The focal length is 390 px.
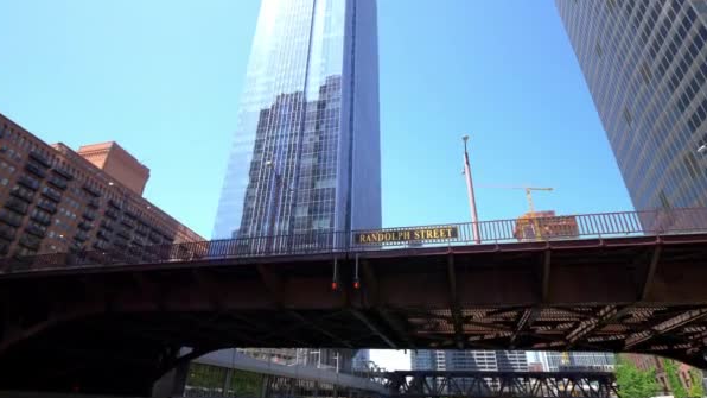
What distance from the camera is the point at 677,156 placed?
5972cm

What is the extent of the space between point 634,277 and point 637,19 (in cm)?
6815

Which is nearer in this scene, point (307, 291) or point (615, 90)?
point (307, 291)

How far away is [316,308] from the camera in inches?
720

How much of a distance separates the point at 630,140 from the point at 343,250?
83.5 meters

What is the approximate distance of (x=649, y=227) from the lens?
16.6 metres

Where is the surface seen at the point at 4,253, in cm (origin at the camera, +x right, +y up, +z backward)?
(-6963, -1088, -7739)

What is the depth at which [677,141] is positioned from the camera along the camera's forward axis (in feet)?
194

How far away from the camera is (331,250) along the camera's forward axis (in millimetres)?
17530

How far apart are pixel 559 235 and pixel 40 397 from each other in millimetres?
34084

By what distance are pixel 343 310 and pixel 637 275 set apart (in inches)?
478

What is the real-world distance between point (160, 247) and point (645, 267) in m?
21.9

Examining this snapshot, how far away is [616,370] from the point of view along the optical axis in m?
68.0

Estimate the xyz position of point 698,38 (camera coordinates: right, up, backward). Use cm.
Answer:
(4374, 2033, -5000)

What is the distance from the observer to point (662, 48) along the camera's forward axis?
58.5 m

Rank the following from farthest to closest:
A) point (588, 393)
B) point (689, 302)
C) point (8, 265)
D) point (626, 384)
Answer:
point (588, 393), point (626, 384), point (8, 265), point (689, 302)

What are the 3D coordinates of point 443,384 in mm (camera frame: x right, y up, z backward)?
(17297, -35790, -75507)

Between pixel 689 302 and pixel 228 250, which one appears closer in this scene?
pixel 689 302

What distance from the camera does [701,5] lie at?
49.5 meters

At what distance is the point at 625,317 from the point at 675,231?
25.1 feet

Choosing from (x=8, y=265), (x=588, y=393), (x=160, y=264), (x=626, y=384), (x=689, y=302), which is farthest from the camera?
(x=588, y=393)

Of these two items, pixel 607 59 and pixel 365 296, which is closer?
pixel 365 296

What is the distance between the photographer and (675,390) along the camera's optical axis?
5447 centimetres
